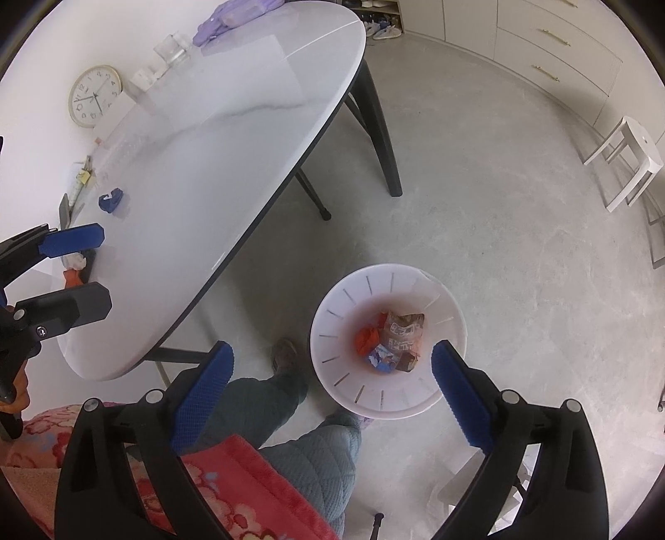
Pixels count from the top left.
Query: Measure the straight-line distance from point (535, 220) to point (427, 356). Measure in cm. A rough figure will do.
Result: 81 centimeters
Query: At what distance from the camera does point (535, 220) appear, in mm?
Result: 801 millimeters
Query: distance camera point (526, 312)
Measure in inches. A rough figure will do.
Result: 29 inches
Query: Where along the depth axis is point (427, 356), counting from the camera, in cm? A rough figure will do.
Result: 52 centimeters
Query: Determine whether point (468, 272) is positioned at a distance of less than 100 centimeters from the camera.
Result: yes
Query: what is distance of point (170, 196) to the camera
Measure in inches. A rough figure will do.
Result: 11 inches
